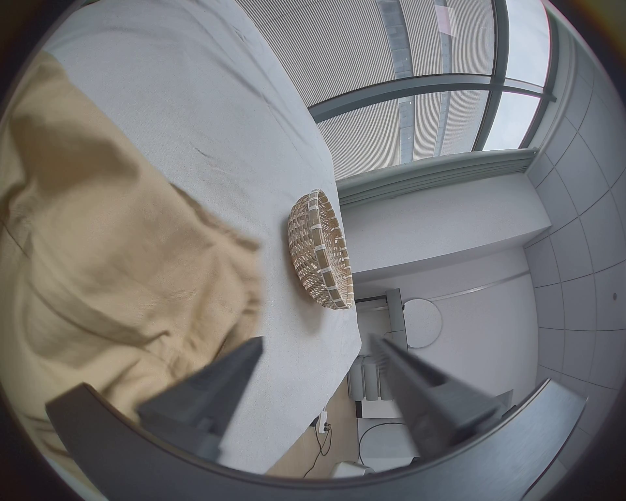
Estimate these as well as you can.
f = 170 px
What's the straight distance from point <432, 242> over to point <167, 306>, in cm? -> about 193.2 cm
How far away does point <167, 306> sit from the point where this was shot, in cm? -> about 11.1 cm
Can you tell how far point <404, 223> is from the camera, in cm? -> about 165.1 cm
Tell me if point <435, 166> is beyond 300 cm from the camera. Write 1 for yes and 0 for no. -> 0
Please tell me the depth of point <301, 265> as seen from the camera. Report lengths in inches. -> about 11.5 in
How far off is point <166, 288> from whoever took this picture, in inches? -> about 4.4 in
